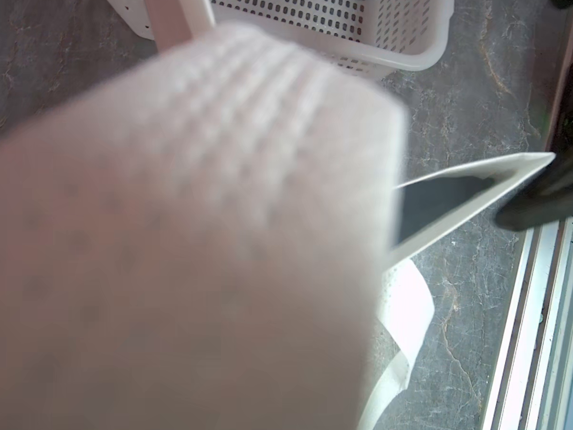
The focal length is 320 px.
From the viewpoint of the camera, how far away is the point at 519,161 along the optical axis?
0.113m

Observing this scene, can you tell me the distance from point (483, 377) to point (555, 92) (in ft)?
1.198

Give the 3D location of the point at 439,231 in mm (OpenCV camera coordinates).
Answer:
(45, 5, 100)

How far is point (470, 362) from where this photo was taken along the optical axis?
363 mm

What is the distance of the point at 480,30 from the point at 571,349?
389 millimetres

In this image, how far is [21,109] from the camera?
1.047 ft

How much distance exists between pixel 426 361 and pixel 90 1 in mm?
531

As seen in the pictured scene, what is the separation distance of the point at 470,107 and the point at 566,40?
7.63 inches

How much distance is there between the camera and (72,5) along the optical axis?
0.353 metres

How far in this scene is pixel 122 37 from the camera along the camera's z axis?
1.171ft

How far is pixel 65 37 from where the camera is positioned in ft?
1.128

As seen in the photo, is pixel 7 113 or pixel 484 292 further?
pixel 484 292

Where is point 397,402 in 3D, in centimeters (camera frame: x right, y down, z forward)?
(11.4, 18.2, 33.8)

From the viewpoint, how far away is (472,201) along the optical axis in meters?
0.104

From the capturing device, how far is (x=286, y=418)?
3.7 cm

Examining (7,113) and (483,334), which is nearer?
(7,113)

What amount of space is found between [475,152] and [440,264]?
5.66 inches

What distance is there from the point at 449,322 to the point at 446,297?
0.026 meters

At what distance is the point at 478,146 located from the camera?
42.2cm

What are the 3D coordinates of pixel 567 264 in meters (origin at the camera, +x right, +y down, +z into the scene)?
(0.335, 0.056, 0.411)
